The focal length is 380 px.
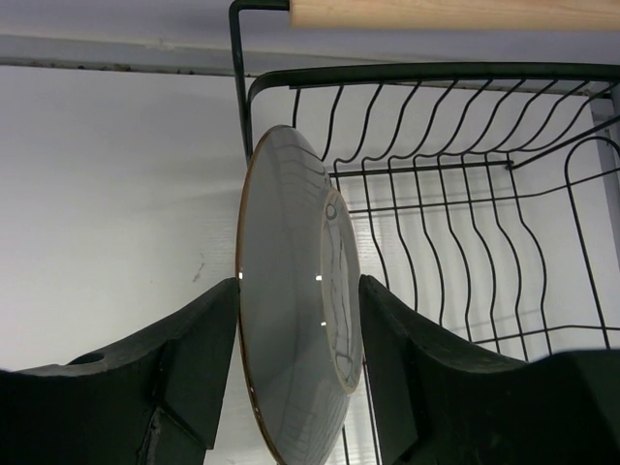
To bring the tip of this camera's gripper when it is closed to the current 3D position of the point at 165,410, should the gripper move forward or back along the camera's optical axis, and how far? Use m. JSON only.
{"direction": "back", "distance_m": 0.075}

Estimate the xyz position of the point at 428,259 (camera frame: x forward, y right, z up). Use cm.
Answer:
(37.1, 11.3, -2.3)

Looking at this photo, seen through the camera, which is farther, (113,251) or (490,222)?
(490,222)

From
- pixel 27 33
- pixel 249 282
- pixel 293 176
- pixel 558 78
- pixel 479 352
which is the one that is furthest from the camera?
pixel 27 33

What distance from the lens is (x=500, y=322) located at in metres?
0.38

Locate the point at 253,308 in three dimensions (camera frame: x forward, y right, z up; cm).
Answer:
(15.0, -2.3, -2.9)

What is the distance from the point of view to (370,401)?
13.12 inches

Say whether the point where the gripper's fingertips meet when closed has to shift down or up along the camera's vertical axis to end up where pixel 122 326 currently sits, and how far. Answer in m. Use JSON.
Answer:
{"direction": "down", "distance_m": 0.055}

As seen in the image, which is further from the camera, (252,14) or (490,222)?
(490,222)

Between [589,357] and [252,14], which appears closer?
[589,357]

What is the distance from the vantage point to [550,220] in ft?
1.34

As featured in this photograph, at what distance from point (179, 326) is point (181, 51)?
13.79 inches

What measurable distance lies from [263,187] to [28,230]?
0.800 feet

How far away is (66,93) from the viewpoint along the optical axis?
0.33m

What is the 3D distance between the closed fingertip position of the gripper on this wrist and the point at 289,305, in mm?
26

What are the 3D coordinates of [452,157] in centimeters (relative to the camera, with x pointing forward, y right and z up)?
(39.3, 14.5, 8.0)

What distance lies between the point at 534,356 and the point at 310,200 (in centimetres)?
31.4

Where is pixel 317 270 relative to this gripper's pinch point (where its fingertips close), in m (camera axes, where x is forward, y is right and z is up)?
(0.048, 0.008, 0.001)

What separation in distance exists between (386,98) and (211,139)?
181 mm

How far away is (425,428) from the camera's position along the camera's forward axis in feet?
0.20

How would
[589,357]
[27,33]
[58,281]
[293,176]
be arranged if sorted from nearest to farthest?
1. [589,357]
2. [293,176]
3. [58,281]
4. [27,33]

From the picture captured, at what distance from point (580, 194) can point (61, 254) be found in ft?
1.71

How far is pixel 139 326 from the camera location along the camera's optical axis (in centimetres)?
30.9

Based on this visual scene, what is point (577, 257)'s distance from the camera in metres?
0.41

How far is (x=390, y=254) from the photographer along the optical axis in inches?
14.33

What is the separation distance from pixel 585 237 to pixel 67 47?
0.56 meters

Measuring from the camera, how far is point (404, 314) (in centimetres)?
10.1
